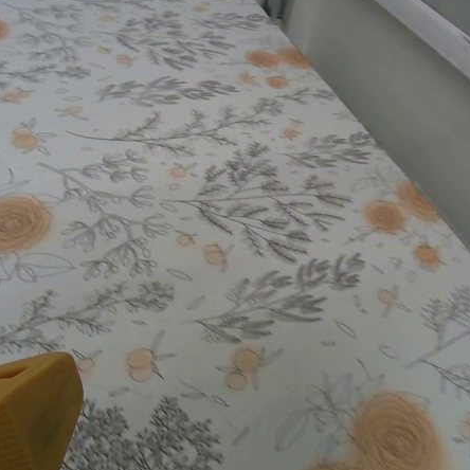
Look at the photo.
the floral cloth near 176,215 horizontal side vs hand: Left
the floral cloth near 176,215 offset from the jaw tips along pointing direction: 0.15 metres
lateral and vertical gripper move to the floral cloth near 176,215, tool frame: 0.07 metres left, 0.03 metres down
